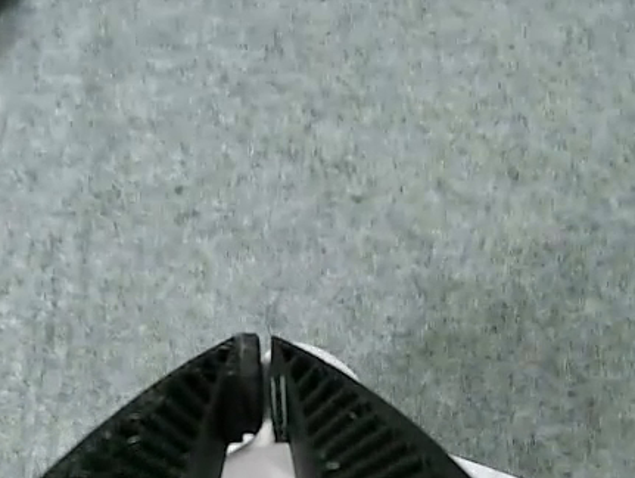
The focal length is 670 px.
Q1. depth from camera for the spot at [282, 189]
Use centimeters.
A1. 30.3 centimetres

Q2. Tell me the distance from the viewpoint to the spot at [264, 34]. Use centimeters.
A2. 33.5 centimetres

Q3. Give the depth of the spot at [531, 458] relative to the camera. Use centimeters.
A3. 26.1 centimetres

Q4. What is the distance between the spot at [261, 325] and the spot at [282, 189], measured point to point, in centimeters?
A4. 6.4 centimetres

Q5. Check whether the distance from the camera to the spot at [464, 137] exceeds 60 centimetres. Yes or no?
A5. No

